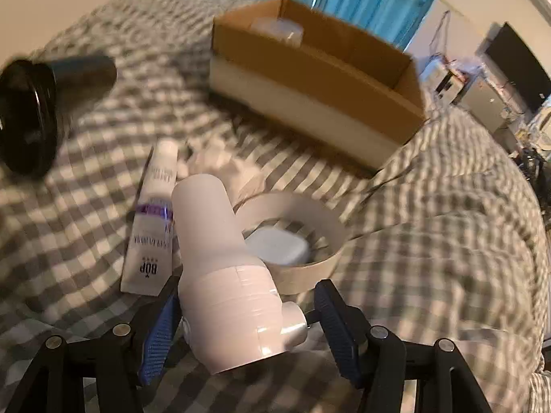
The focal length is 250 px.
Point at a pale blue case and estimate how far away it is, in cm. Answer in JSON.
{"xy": [279, 247], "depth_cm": 18.1}
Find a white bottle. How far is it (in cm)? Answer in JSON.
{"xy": [223, 269], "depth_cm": 9.7}
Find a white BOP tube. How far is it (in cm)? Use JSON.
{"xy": [152, 221], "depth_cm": 15.9}
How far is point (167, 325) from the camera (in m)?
0.086
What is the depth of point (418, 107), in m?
0.185
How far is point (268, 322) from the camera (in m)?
0.089
